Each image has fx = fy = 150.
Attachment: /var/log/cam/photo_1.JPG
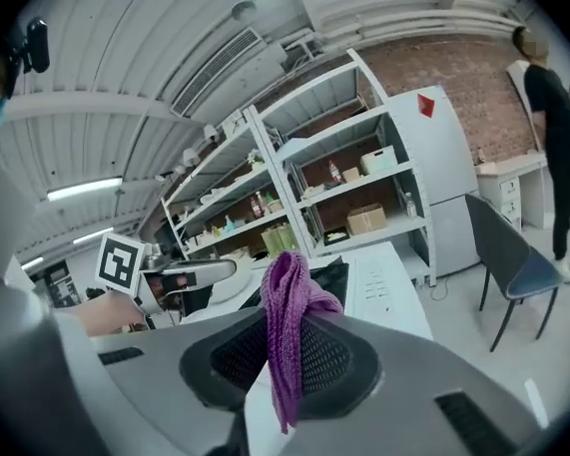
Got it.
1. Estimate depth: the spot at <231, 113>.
178 centimeters.
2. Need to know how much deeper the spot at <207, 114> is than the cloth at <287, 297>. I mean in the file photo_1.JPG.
149 centimeters.
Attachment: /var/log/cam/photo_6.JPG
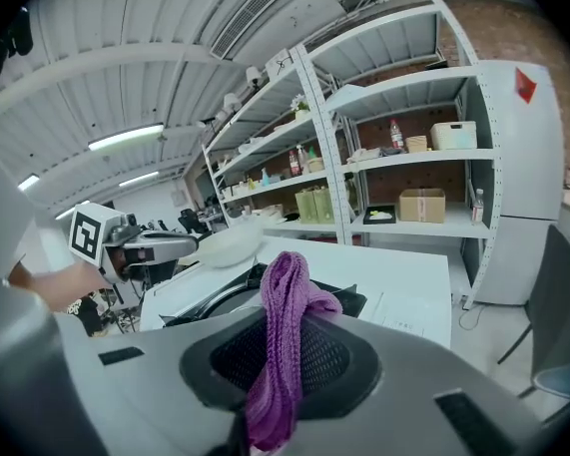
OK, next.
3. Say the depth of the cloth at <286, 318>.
8 centimeters.
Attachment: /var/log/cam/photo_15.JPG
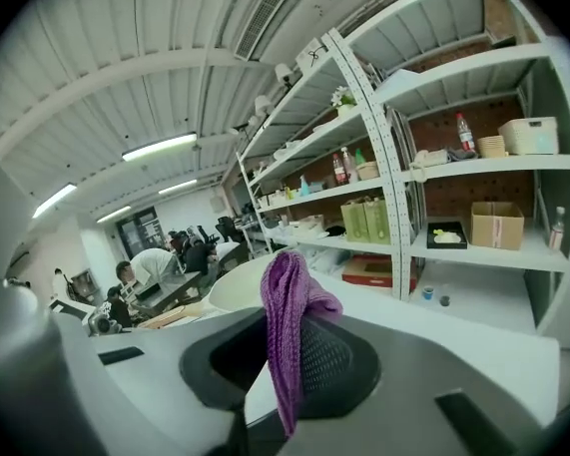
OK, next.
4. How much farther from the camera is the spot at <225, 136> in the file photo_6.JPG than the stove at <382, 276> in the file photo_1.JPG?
155 centimeters.
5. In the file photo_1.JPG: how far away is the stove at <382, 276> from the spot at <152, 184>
409 centimeters.
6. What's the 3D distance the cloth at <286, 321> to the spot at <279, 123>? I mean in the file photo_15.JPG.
177 centimeters.
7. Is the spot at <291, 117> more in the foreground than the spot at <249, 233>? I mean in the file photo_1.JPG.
Yep.
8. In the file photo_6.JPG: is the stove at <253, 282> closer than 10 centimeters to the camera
Nope.
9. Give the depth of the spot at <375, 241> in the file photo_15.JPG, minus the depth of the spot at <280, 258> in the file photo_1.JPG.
84 centimeters.
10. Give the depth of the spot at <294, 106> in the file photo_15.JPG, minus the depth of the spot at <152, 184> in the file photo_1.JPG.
-149 centimeters.
